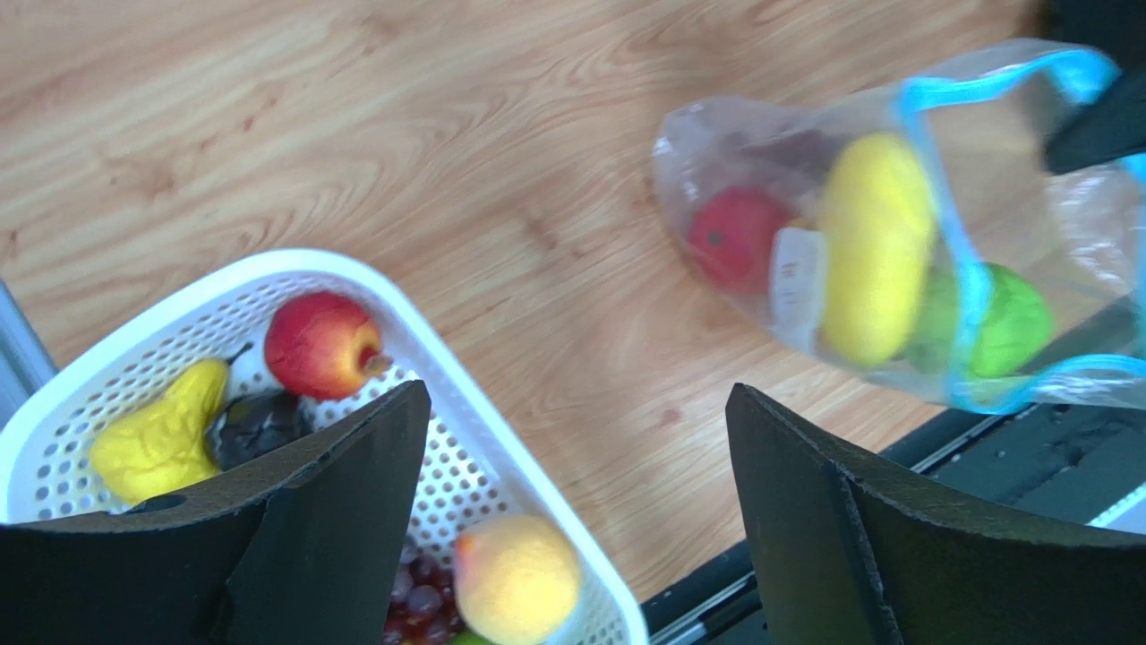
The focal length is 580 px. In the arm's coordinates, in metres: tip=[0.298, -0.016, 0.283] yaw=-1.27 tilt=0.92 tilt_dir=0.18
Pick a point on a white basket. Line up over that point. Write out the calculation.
White basket: at (483, 477)
Going straight down, the gripper lands at: (521, 365)
Offset right in the picture ≈ -0.026 m
Offset up in the picture ≈ -0.080 m
Picture right, in the arm's axes = (cos(yaw), sin(yaw)) = (cos(-1.27), sin(-1.27)) = (0.296, -0.955)
Picture up, in the arm's axes = (-sin(yaw), cos(yaw)) = (0.955, 0.296)
Move = offset right · picture right + offset up · picture up = -0.026 · (0.296, -0.955) + (-0.080) · (0.955, 0.296) = (-0.084, 0.001) m
Target = tip + move = (0.298, -0.016) + (-0.084, 0.001) = (0.214, -0.015) m
Length of the move = √((-0.084)² + 0.001²) = 0.084 m
Lined up before moving (within 0.02 m)? 0.084 ≥ 0.02, so no
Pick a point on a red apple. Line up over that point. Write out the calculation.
Red apple: at (324, 356)
Going straight down, the gripper lands at: (521, 365)
Offset right in the picture ≈ -0.117 m
Offset up in the picture ≈ 0.007 m
Picture right, in the arm's axes = (cos(yaw), sin(yaw)) = (cos(-1.27), sin(-1.27)) = (0.296, -0.955)
Picture up, in the arm's axes = (-sin(yaw), cos(yaw)) = (0.955, 0.296)
Move = offset right · picture right + offset up · picture up = -0.117 · (0.296, -0.955) + 0.007 · (0.955, 0.296) = (-0.028, 0.114) m
Target = tip + move = (0.298, -0.016) + (-0.028, 0.114) = (0.270, 0.098) m
Length of the move = √((-0.028)² + 0.114²) = 0.117 m
Lined up before moving (within 0.02 m)? 0.117 ≥ 0.02, so no
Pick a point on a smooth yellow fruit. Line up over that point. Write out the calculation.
Smooth yellow fruit: at (149, 458)
Going straight down, the gripper lands at: (521, 365)
Offset right in the picture ≈ -0.211 m
Offset up in the picture ≈ -0.051 m
Picture right, in the arm's axes = (cos(yaw), sin(yaw)) = (cos(-1.27), sin(-1.27)) = (0.296, -0.955)
Picture up, in the arm's axes = (-sin(yaw), cos(yaw)) = (0.955, 0.296)
Move = offset right · picture right + offset up · picture up = -0.211 · (0.296, -0.955) + (-0.051) · (0.955, 0.296) = (-0.111, 0.186) m
Target = tip + move = (0.298, -0.016) + (-0.111, 0.186) = (0.187, 0.170) m
Length of the move = √((-0.111)² + 0.186²) = 0.217 m
Lined up before moving (within 0.02 m)? 0.217 ≥ 0.02, so no
